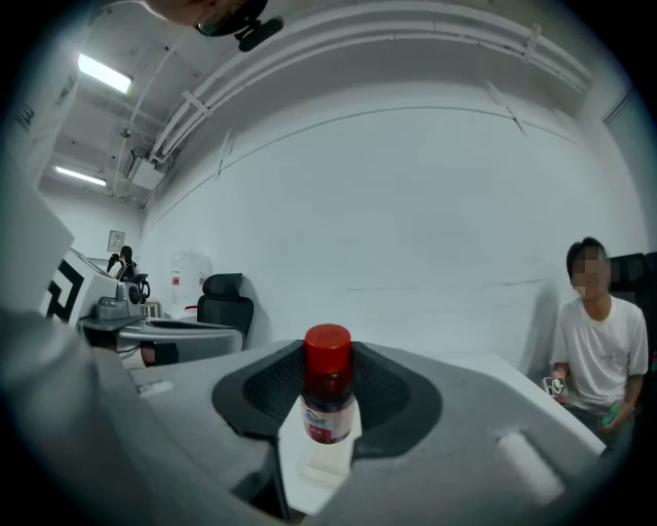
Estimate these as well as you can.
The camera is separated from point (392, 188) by 681 millimetres.
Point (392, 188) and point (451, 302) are 586 millimetres apart.
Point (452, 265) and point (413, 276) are 183 millimetres apart.
